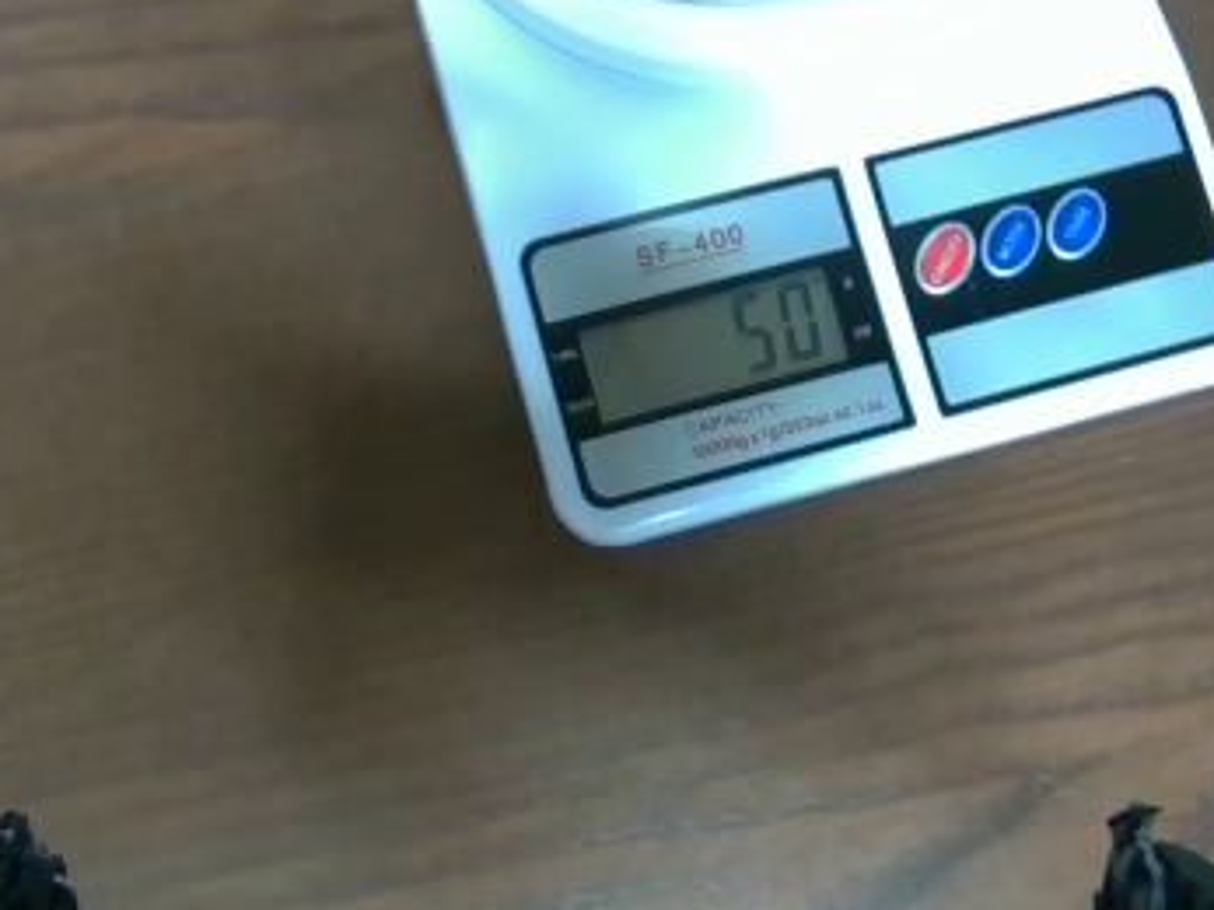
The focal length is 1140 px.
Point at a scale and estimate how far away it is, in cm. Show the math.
Position in the image: (855, 204)
Edges: (478, 219), (1171, 32)
Size in the image = √((1171 − 478)² + (219 − 32)²) = 718 px
Physical size ≈ 15.0 cm
Depth = focal length × physical size / size in the image = 1140 × 15.0 / 718 = 23.8 cm
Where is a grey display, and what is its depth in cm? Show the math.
Position in the image: (746, 334)
Edges: (591, 379), (838, 313)
Size in the image = √((838 − 591)² + (379 − 313)²) = 256 px
Physical size ≈ 5.1 cm
Depth = focal length × physical size / size in the image = 1140 × 5.1 / 256 = 22.7 cm
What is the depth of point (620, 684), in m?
0.227
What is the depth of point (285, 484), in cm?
23.6
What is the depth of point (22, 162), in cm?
25.2
